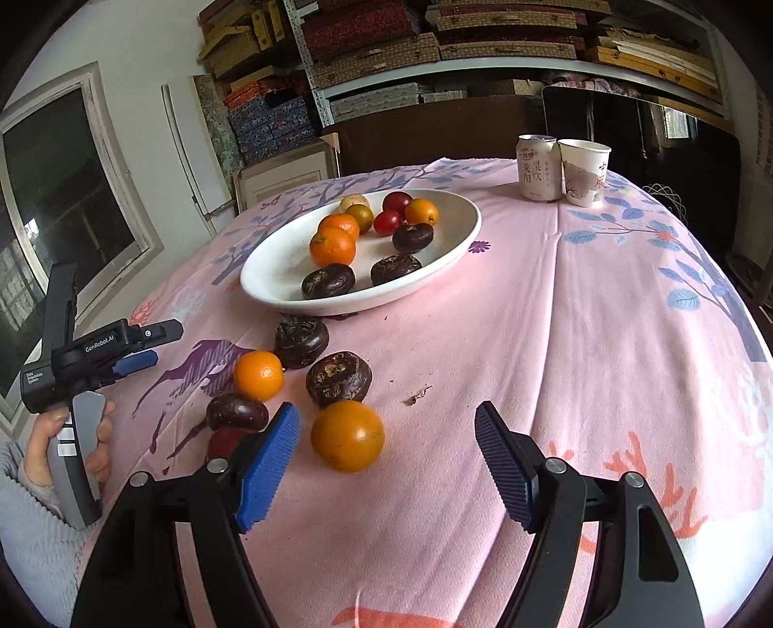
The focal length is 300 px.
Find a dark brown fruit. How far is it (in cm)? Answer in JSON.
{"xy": [342, 376], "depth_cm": 17.3}
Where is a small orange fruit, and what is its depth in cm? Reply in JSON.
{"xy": [420, 210], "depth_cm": 30.4}
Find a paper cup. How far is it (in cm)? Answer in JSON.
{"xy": [586, 160], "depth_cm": 25.9}
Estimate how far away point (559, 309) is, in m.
0.195
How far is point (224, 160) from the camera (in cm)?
127.4
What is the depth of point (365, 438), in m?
0.133
